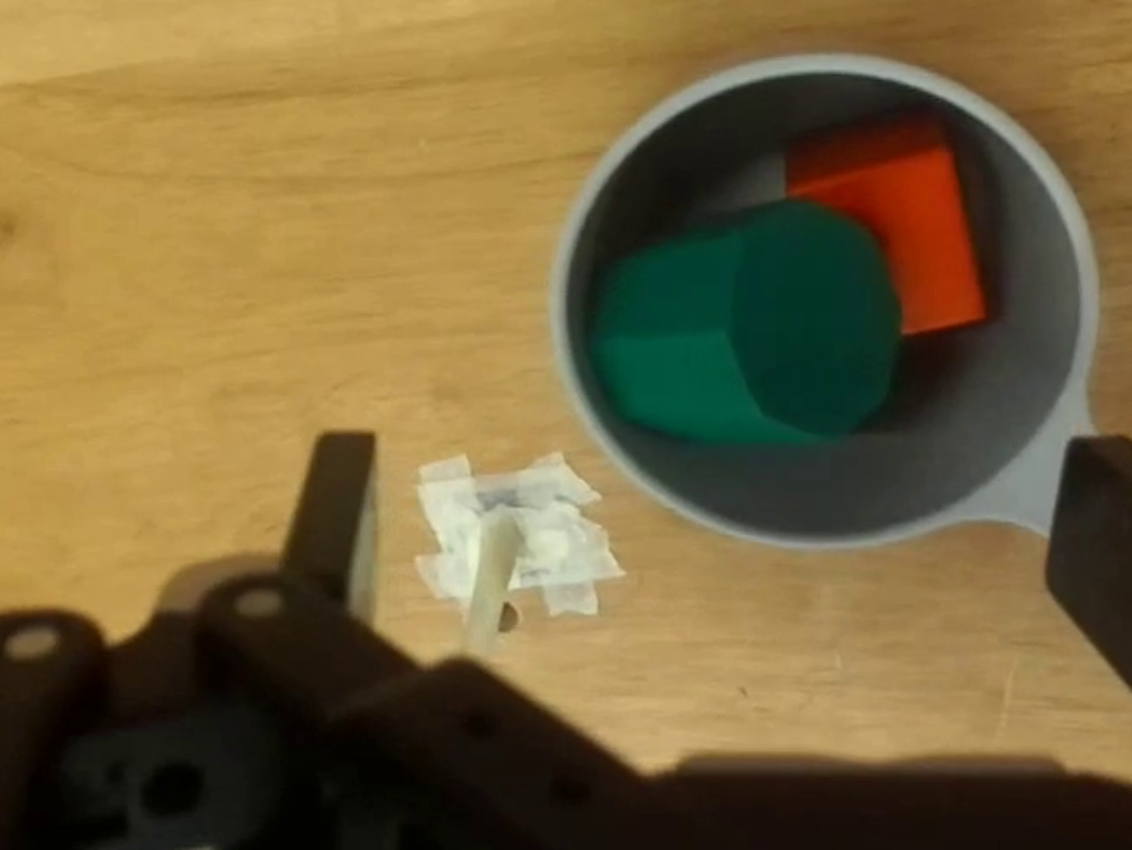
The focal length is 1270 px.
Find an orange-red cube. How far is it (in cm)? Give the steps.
Location: (866, 168)
Edges: (859, 125), (906, 334)
Apparent size = √((906 − 859)² + (334 − 125)²) = 214 px
Real size ≈ 4.0 cm
Distance = focal length × real size / apparent size = 1270 × 4.0 / 214 = 23.7 cm
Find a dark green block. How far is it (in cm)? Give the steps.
Location: (743, 341)
Edges: (591, 321), (899, 321)
Apparent size = 899 − 591 = 308 px
Real size ≈ 5.1 cm
Distance = focal length × real size / apparent size = 1270 × 5.1 / 308 = 21.0 cm
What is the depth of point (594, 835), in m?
0.080
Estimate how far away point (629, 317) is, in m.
0.216
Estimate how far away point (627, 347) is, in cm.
21.5
